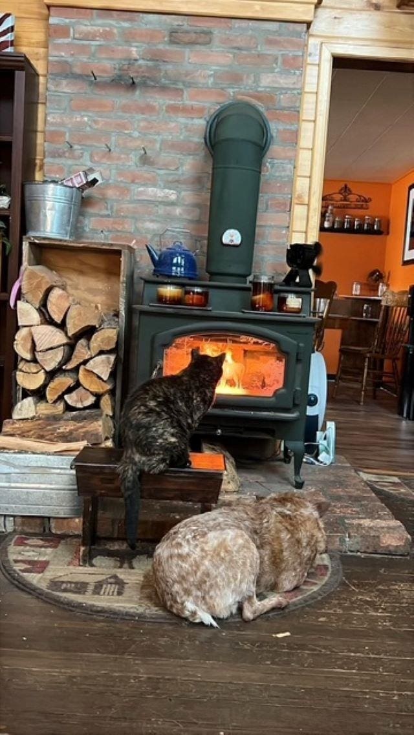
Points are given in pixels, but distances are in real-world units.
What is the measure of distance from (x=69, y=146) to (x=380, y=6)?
176 centimetres

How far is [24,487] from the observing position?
2.70 m

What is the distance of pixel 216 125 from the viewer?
11.1ft

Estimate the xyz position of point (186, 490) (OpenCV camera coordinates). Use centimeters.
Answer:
(-7, 42, 238)

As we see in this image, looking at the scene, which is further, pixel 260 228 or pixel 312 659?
pixel 260 228

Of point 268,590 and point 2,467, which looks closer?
point 268,590

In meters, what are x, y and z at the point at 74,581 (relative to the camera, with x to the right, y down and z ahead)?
(-0.43, 0.70, 2.26)

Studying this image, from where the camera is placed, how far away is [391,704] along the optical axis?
170 centimetres

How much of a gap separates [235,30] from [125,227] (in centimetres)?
113

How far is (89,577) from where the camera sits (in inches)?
90.7

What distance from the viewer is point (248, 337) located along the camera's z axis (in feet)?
10.0

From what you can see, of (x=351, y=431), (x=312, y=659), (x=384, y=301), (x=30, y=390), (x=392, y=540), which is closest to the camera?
(x=312, y=659)

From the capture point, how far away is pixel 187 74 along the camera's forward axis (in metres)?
3.49

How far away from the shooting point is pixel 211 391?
2537 mm

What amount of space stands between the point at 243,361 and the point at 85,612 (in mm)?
1418

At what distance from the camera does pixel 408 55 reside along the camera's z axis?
141 inches

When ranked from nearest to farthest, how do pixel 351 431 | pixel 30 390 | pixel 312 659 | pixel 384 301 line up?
pixel 312 659, pixel 30 390, pixel 351 431, pixel 384 301

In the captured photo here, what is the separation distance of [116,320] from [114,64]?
4.29 ft

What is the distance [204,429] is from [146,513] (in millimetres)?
513

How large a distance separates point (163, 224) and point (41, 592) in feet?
6.69

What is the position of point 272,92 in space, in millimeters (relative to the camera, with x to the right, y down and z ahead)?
(330, -1388, 3477)

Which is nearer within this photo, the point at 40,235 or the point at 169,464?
the point at 169,464

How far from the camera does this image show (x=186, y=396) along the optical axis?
2480 millimetres
